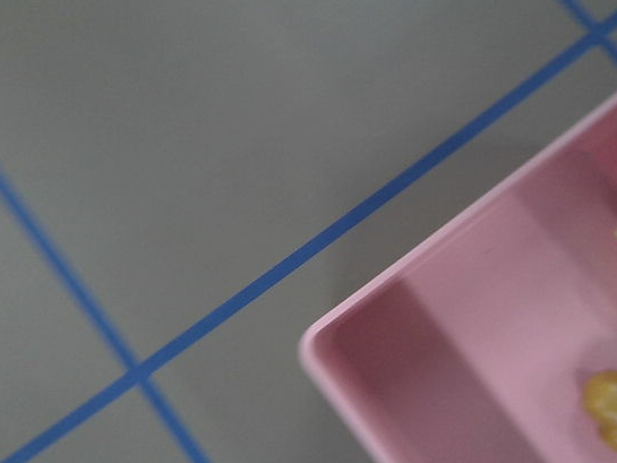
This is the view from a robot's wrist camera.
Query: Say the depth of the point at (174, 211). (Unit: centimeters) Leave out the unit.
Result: 36.2
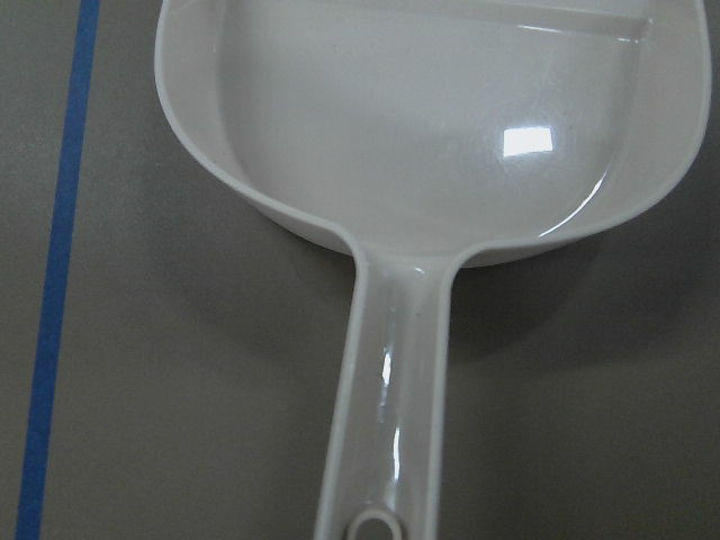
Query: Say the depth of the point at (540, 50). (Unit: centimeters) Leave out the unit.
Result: 25.9
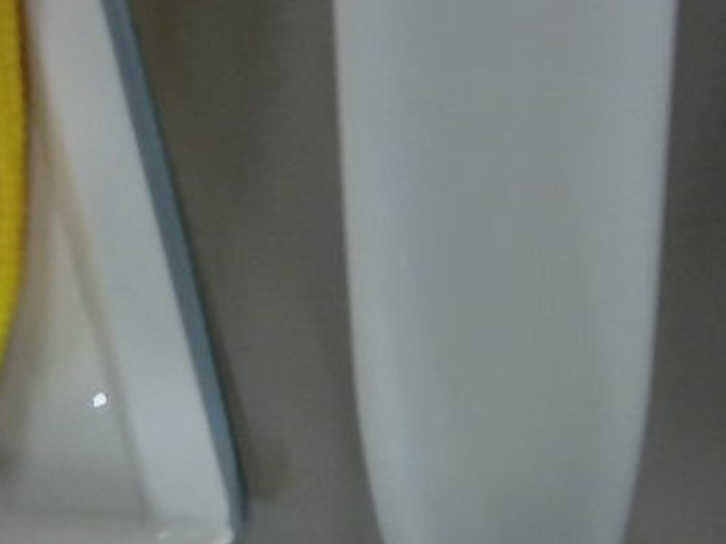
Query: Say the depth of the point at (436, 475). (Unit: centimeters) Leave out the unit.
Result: 14.1
